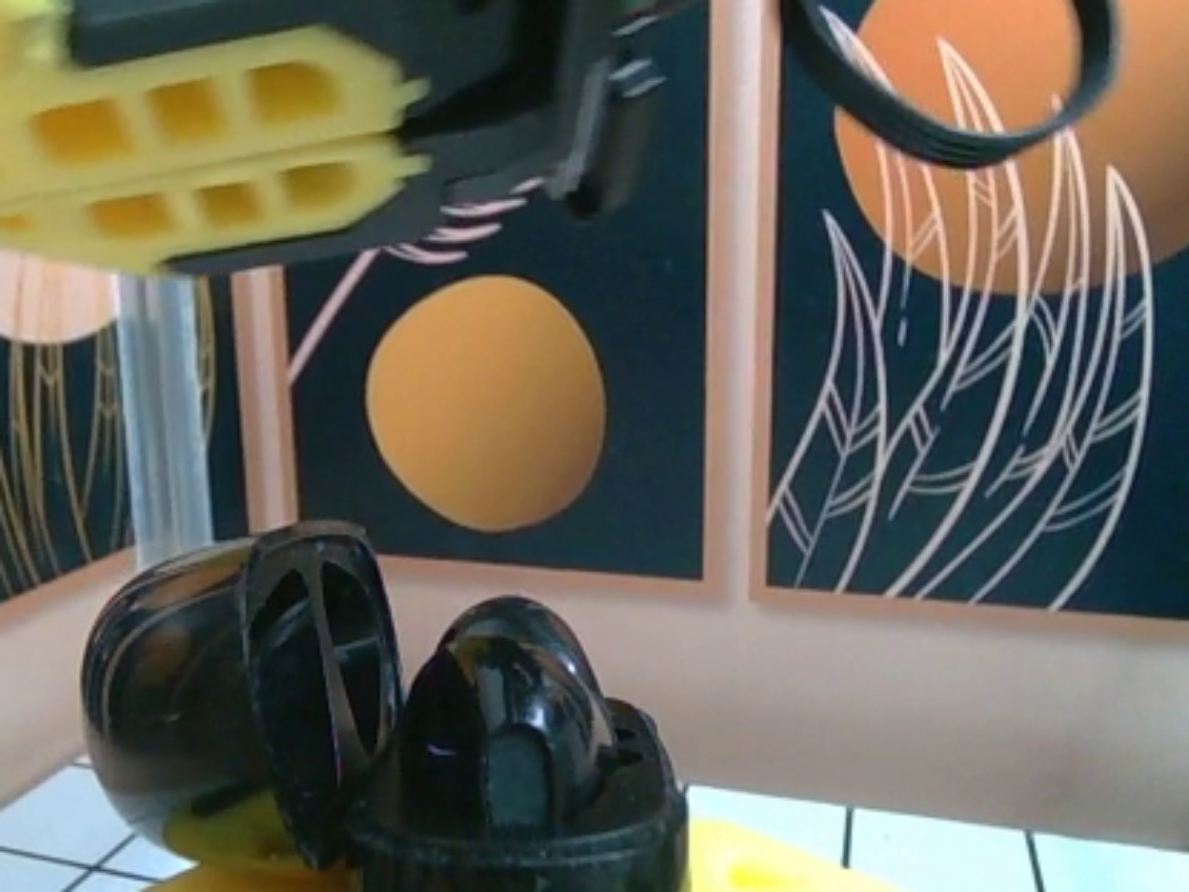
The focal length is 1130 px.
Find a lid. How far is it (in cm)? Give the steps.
Position in the image: (244, 658)
Endpoints: (241, 541), (241, 864)
Apparent span = 864 − 541 = 323 px
True span ≈ 2.1 cm
Depth = focal length × true span ÷ apparent span = 1130 × 2.1 ÷ 323 = 7.3 cm
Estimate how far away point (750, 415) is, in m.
0.737
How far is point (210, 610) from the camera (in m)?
0.073
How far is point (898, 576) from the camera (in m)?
0.725
